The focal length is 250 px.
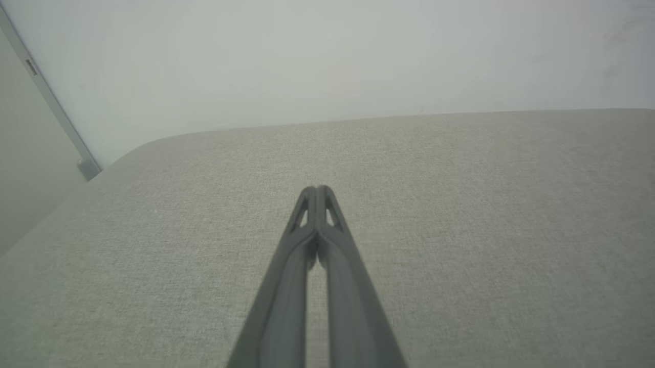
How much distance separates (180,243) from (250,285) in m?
0.094

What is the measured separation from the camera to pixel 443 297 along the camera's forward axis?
18.4 centimetres

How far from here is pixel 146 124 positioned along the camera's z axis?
0.694m

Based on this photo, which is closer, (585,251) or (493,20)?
(585,251)

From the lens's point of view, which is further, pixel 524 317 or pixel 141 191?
pixel 141 191

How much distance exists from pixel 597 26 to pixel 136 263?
969 millimetres

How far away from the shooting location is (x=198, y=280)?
0.207 meters

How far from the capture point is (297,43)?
1.870 ft

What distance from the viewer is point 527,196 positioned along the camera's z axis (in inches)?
9.92

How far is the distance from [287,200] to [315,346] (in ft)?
0.479

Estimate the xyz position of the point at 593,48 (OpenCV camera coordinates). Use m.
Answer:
(0.643, -0.310, 0.567)

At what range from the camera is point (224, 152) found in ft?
1.300

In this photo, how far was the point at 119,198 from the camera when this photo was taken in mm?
320

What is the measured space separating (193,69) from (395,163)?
0.565 metres

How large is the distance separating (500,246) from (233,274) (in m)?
0.229

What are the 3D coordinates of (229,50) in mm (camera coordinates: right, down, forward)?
(-234, -296, 581)

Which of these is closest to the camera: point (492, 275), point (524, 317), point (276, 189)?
point (524, 317)

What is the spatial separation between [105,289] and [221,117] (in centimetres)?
54.6

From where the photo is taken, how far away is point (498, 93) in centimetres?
63.3

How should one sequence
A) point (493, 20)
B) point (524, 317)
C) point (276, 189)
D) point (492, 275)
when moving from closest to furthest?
point (524, 317) → point (492, 275) → point (276, 189) → point (493, 20)

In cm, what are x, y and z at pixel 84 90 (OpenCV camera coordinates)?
(-66.0, -23.1, 63.8)

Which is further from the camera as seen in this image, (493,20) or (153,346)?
(493,20)

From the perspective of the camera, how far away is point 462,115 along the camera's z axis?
1.469ft
